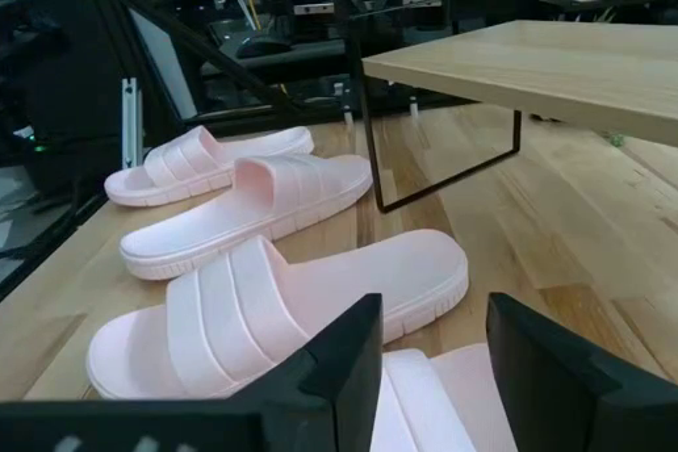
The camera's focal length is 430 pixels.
Question: Tool tip moves 30 cm along its heading. Still short of the wide strap at <235, 334> afterwards?
A: Yes
B: No
Answer: B

Question: Is the wide strap at <235, 334> right of the gripper or left of it?
A: right
B: left
Answer: B

Question: Looking through the gripper camera, what's the vertical distance between the gripper's aim line and the wide strap at <235, 334>?
A: down 8.0 cm
B: up 8.0 cm
Answer: A

